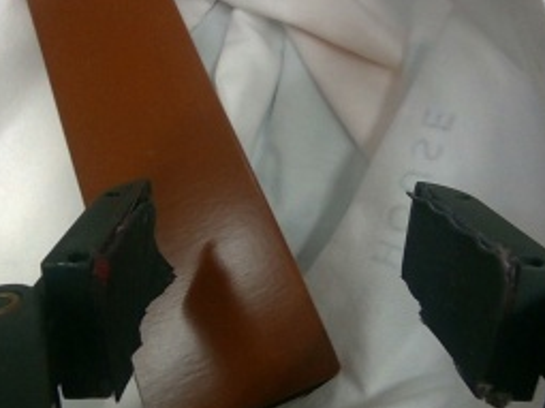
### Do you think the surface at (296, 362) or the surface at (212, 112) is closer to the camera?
The surface at (296, 362)

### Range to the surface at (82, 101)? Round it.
~6 inches

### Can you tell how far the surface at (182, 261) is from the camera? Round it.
~5 inches

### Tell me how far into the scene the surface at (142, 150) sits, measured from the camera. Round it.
~5 inches

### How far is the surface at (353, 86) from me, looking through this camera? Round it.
~8 inches

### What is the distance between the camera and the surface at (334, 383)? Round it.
~6 inches

